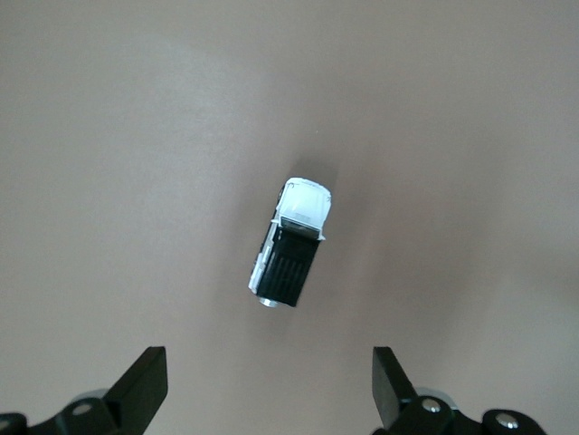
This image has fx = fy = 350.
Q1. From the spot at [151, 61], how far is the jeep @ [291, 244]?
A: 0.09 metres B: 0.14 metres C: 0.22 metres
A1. C: 0.22 metres

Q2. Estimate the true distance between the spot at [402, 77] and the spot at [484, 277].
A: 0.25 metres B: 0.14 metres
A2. A: 0.25 metres

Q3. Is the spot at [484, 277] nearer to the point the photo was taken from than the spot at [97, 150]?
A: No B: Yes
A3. A: No

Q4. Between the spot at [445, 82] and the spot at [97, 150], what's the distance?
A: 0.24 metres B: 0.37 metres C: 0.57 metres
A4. B: 0.37 metres

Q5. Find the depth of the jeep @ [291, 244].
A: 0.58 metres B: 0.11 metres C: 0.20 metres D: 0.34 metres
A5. D: 0.34 metres

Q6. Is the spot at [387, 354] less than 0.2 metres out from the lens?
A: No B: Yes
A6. B: Yes

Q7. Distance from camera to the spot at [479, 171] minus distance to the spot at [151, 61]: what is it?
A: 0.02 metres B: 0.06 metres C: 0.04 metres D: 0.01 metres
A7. B: 0.06 metres

